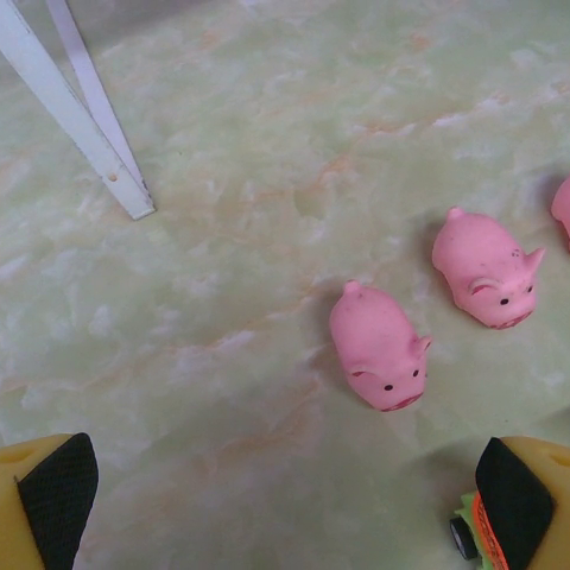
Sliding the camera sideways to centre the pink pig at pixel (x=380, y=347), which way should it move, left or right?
Right.
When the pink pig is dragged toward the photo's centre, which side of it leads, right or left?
Left.
